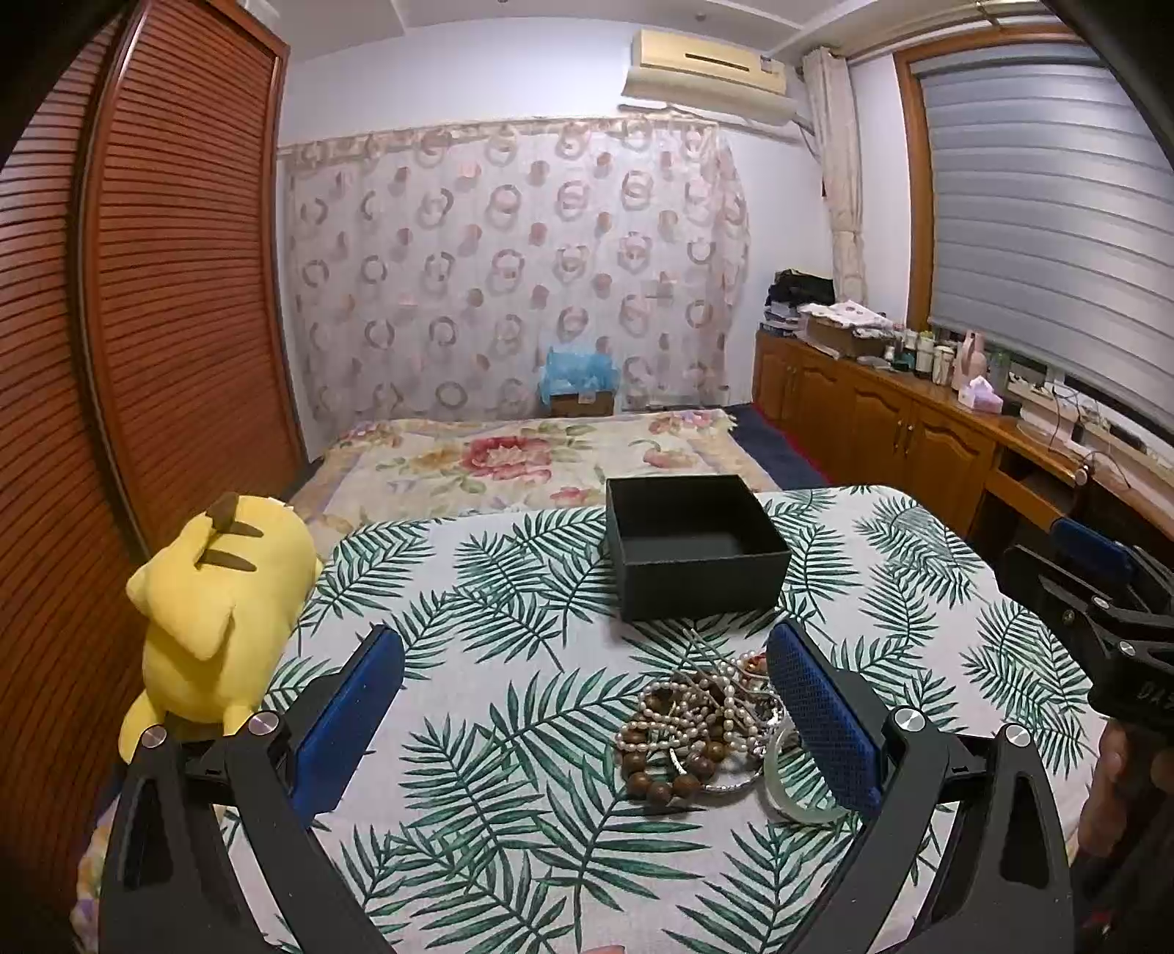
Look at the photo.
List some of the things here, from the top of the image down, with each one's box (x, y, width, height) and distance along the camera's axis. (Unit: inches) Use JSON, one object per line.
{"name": "patterned curtain", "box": [285, 117, 464, 317], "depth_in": 72.2}
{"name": "cardboard box", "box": [801, 317, 90, 43], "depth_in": 67.7}
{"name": "blue plastic bag", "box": [539, 348, 80, 58], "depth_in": 83.9}
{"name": "wooden cabinet", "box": [836, 375, 78, 112], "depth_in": 56.5}
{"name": "cardboard box", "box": [549, 391, 65, 27], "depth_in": 78.9}
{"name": "wooden cabinet", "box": [902, 405, 93, 131], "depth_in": 43.7}
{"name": "floral bedspread", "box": [293, 410, 485, 148], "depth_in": 46.6}
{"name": "black box", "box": [606, 475, 184, 147], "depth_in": 16.1}
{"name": "floral bedspread", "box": [266, 487, 835, 467], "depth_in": 7.8}
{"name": "pale jade bangle", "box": [765, 716, 82, 110], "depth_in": 7.5}

